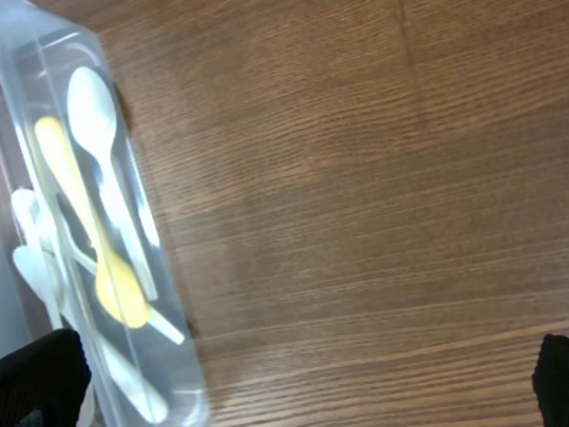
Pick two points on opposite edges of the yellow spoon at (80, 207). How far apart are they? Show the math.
True span ~ 16.3 cm
Edges: (41, 120), (135, 327)
Span in the image = sqrt((135 - 41)**2 + (327 - 120)**2) = 227 px
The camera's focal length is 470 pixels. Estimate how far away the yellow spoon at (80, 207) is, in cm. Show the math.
Distance from the camera = focal length * true span / span in the image = 470 * 16.3 / 227 = 33.7 cm
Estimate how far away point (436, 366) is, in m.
0.283
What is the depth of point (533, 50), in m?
0.257
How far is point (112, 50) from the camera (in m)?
0.317
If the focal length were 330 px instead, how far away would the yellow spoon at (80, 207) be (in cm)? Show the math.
Distance from the camera = focal length * true span / span in the image = 330 * 16.3 / 227 = 23.7 cm
